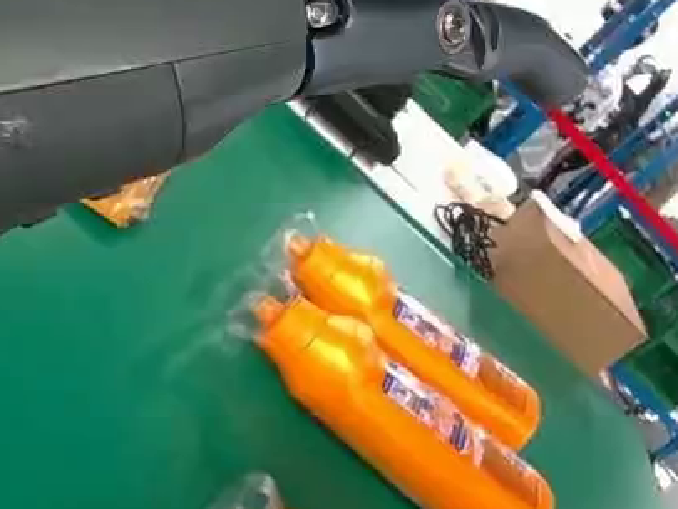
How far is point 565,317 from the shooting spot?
93.0 centimetres

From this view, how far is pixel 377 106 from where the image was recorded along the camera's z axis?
37.46 inches

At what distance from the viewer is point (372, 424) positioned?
0.466 m

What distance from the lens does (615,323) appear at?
925 millimetres

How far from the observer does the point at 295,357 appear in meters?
0.471

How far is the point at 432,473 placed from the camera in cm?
47.0
